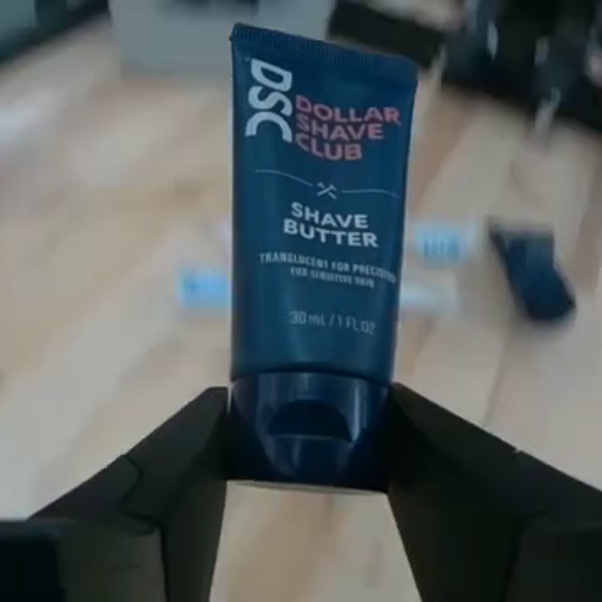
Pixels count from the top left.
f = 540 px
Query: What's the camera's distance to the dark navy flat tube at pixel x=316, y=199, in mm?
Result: 96mm.
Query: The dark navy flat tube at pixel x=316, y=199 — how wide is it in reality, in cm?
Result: 3.1cm.
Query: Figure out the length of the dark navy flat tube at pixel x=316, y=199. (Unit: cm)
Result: 7.7cm.
